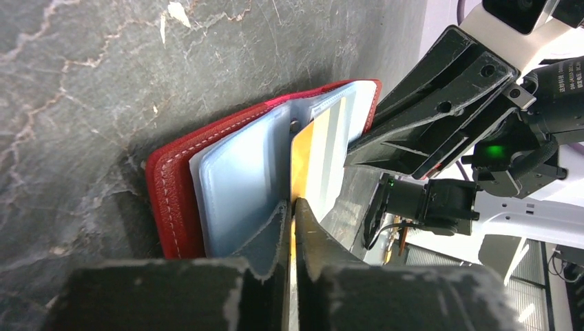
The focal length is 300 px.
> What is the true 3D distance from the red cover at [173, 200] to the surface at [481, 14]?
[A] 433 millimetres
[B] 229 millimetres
[B] 229 millimetres
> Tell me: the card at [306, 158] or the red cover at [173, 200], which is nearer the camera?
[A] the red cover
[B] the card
[A] the red cover
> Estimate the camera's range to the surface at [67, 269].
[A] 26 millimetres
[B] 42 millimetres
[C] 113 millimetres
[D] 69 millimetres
[D] 69 millimetres
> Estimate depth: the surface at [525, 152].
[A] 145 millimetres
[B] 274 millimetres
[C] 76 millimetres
[B] 274 millimetres
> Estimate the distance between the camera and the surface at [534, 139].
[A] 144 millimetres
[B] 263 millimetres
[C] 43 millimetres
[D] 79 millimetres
[B] 263 millimetres
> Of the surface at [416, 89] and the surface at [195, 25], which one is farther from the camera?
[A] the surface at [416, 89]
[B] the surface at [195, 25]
[A] the surface at [416, 89]
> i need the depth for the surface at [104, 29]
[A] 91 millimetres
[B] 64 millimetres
[B] 64 millimetres
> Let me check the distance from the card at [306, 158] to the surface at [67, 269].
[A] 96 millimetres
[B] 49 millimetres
[A] 96 millimetres
